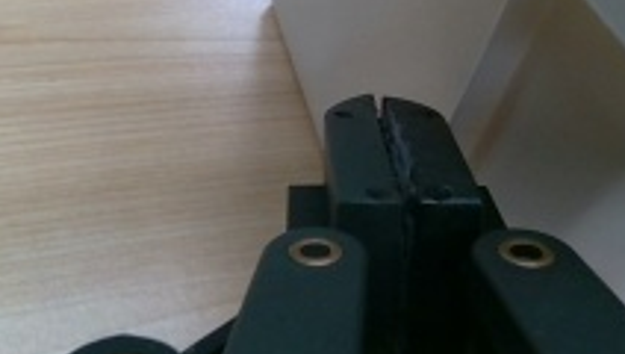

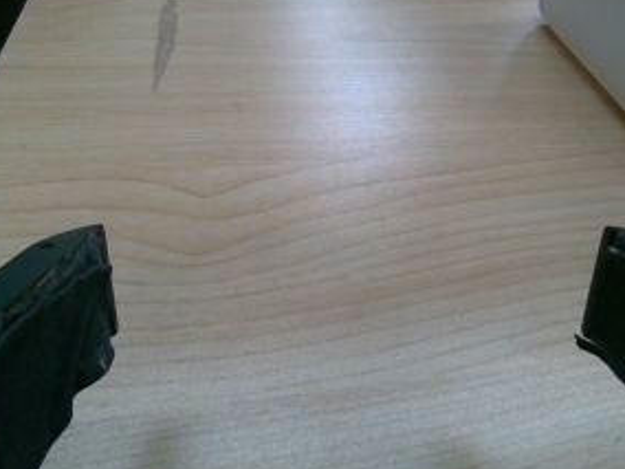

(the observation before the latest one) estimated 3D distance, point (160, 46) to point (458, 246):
147 mm
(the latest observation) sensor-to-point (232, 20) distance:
246 mm
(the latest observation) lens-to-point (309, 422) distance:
116 mm
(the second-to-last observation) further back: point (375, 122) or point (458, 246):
Point (375, 122)
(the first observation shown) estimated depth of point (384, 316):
84 mm
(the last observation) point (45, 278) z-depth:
67 mm
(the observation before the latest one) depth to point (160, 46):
203 mm
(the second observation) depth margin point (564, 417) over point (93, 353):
42 mm
